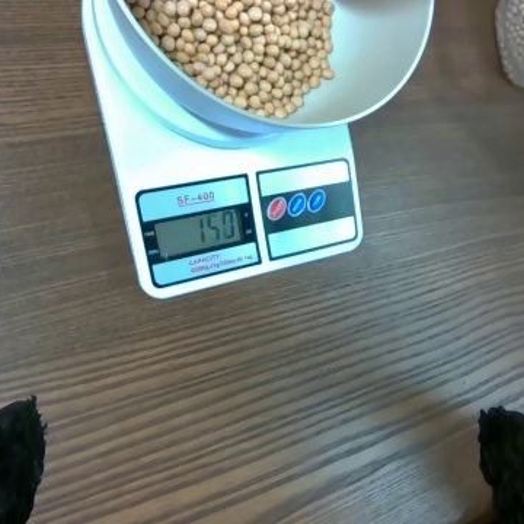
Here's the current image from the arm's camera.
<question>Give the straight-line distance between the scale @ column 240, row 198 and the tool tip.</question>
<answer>~0.201 metres</answer>
